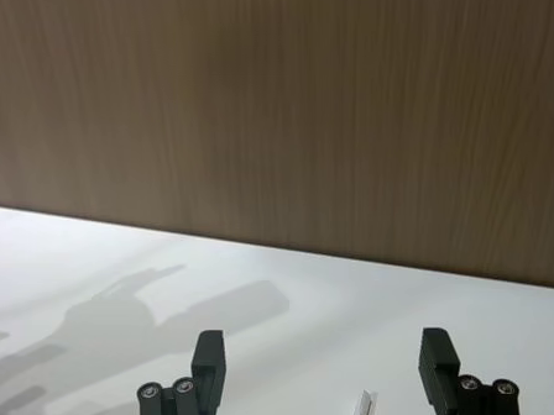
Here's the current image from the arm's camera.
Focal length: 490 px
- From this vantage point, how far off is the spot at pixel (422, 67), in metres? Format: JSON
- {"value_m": 0.355}
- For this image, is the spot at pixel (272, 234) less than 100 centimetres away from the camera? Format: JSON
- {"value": true}
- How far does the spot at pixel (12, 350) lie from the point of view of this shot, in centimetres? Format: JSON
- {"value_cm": 35.0}
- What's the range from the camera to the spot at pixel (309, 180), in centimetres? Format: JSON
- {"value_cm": 42.7}
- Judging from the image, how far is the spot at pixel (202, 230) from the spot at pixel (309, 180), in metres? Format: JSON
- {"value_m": 0.131}
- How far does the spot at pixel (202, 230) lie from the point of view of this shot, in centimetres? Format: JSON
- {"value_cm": 49.3}
